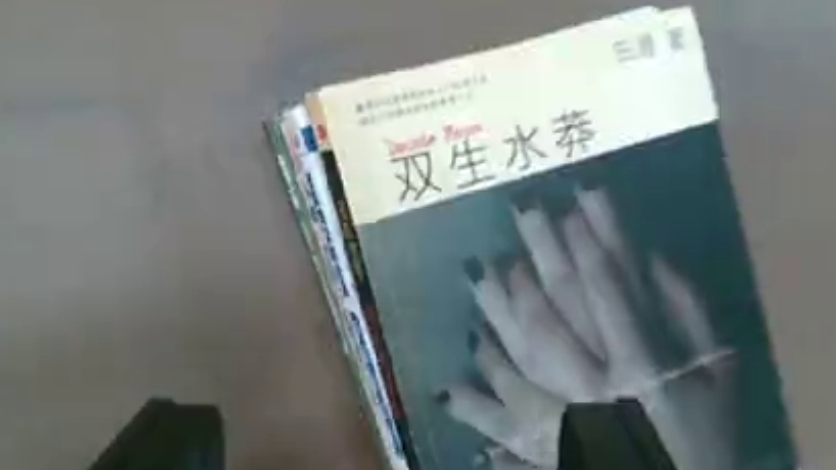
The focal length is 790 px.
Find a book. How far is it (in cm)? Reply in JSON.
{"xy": [520, 219], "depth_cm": 29.9}
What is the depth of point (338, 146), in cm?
27.5
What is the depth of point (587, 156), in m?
0.311
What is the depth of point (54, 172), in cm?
29.5
